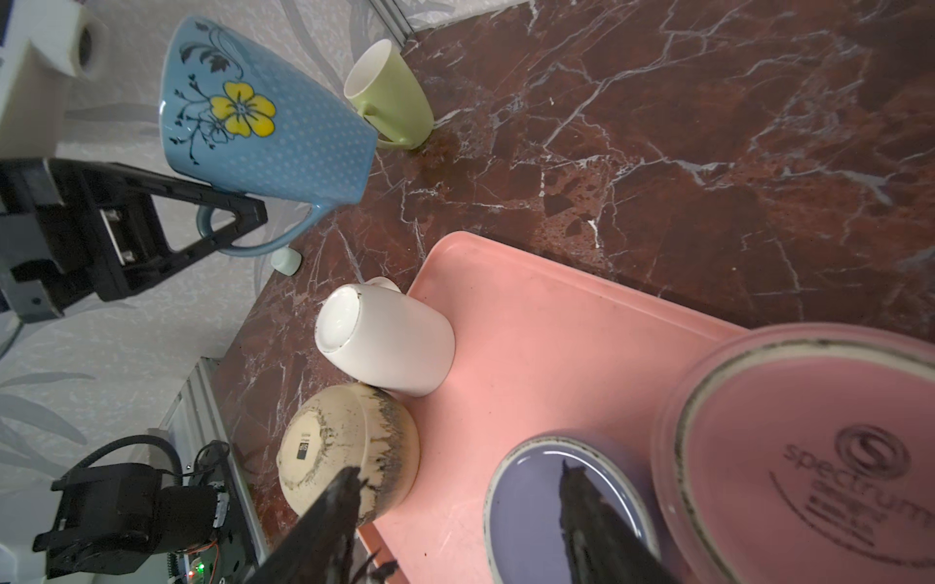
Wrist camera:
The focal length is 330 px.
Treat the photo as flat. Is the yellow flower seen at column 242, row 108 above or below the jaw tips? above
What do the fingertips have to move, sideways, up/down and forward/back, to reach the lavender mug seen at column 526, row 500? right by 1.2 in; down by 2.3 in; forward by 1.3 in
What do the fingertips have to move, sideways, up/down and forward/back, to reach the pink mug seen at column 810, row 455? right by 3.8 in; up by 0.4 in; forward by 0.0 in
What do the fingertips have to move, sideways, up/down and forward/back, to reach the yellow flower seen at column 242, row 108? left by 4.5 in; up by 3.6 in; forward by 5.1 in
